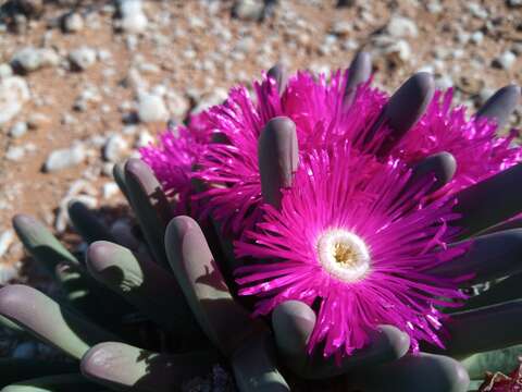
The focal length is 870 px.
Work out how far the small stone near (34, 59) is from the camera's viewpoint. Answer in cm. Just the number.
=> 35.4
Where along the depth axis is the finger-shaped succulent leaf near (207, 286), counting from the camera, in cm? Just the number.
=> 17.7
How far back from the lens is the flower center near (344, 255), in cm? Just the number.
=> 18.4
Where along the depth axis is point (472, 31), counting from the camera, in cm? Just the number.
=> 37.9
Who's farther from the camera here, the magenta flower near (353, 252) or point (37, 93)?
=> point (37, 93)
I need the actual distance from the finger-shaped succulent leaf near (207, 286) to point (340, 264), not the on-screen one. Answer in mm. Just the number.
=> 28
